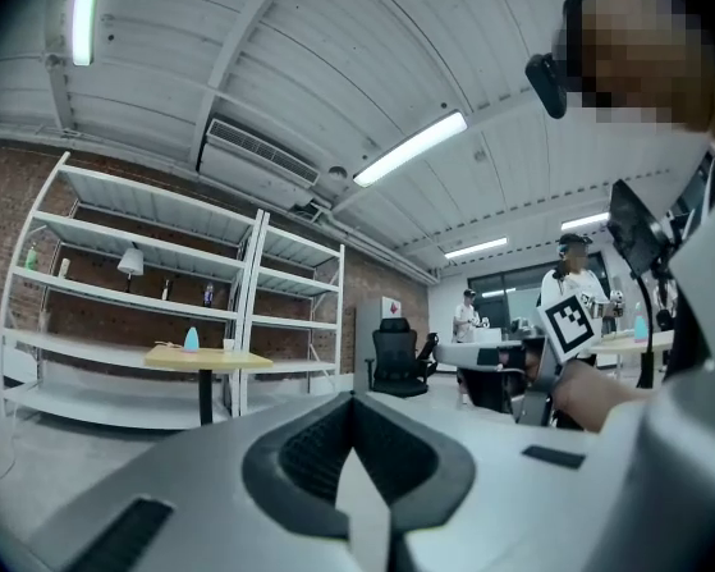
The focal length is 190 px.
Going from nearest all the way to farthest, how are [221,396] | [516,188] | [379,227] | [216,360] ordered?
[216,360], [221,396], [516,188], [379,227]

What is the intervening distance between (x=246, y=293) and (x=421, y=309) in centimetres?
450.0

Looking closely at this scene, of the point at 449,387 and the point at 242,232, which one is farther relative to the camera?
the point at 449,387

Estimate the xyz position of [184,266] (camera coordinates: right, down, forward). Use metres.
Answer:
(-1.629, -0.202, 1.464)

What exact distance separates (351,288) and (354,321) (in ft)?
1.852

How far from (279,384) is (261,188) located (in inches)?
92.28

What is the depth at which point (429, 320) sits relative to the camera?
207.33 inches

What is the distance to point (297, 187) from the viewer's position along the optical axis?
209.6 cm

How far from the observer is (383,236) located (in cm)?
378.6

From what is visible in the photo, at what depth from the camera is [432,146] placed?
4.820 ft

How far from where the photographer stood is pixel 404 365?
6.620ft

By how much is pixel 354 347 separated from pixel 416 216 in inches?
95.22

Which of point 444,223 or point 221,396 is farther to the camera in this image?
point 444,223

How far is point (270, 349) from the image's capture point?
81.82 inches

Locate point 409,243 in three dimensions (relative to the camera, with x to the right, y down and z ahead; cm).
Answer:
(112.3, -91.3, 403.3)

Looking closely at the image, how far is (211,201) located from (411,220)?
9.721 feet

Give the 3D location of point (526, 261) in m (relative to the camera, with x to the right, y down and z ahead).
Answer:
(4.163, -0.650, 3.885)

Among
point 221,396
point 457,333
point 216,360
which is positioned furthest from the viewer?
point 457,333

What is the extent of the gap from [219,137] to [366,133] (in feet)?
4.765

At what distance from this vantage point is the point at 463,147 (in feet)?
5.892

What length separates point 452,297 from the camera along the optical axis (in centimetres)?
502.8

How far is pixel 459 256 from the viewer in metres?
4.557

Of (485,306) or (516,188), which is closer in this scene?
(516,188)
